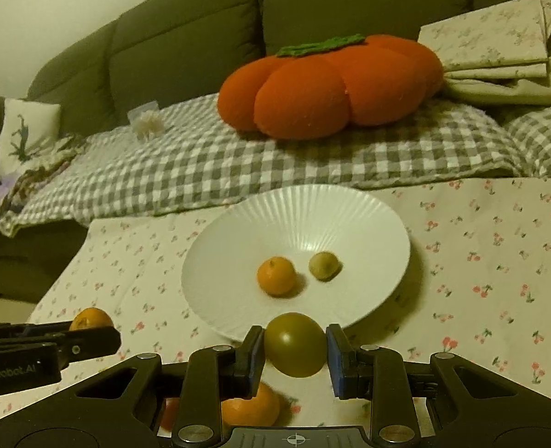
Prompt: depth of the greenish-brown tomato at x=295, y=343
Response: Roughly 12.3 centimetres from the viewpoint.

Prompt: depth of point x=420, y=302
Response: Roughly 26.7 centimetres from the viewpoint.

Prompt: depth of the white plate at x=343, y=218
Response: Roughly 35.2 centimetres from the viewpoint.

Prompt: depth of point x=351, y=235
Response: Roughly 33.7 centimetres from the viewpoint.

